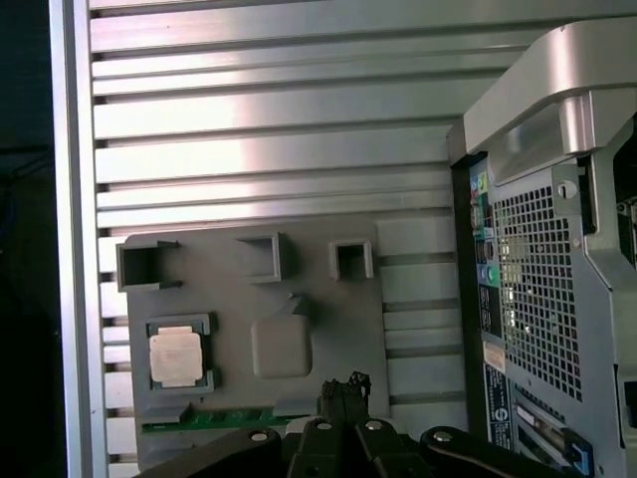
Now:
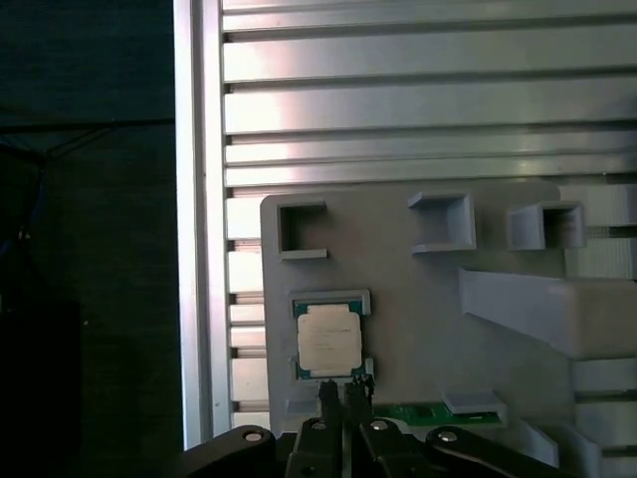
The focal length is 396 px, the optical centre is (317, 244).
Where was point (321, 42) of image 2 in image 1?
[175, 103]
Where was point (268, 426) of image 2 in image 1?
[135, 429]
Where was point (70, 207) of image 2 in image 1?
[39, 223]
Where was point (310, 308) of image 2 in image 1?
[160, 330]
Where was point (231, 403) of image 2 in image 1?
[106, 410]
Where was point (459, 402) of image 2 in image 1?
[282, 407]
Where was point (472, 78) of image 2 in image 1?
[302, 129]
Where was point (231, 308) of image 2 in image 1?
[104, 330]
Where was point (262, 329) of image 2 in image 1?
[128, 347]
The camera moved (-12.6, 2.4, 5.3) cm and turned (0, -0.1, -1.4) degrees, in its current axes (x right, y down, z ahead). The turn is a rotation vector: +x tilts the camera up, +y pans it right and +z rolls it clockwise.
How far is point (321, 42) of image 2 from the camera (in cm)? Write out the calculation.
Match in image 1: (175, 103)
Lens distortion: small
Without the rotation = (175, 103) rotated by (0, 0.1, 1.4) degrees = (179, 100)
Shift in x = 179 - 321 = -142 px
Pixels from centre = 179 - 317 = -138 px
Depth = (focal length · move right - pixels from centre · move ahead) / shift = (396 · (-12.6) - (-138) · 5.3) / (-142) = (-4989.6 - (-731.4)) / (-142) = -4258.2 / (-142) = 30.0 cm
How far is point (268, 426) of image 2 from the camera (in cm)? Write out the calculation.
Match in image 1: (135, 429)
Lens distortion: small
Without the rotation = (135, 429) rotated by (0, 0.1, 1.4) degrees = (131, 424)
Shift in x = 131 - 268 = -137 px
Pixels from centre = 131 - 317 = -186 px
Depth = (focal length · move right - pixels from centre · move ahead) / shift = (396 · (-12.6) - (-186) · 5.3) / (-137) = (-4989.6 - (-985.8)) / (-137) = -4003.8 / (-137) = 29.2 cm
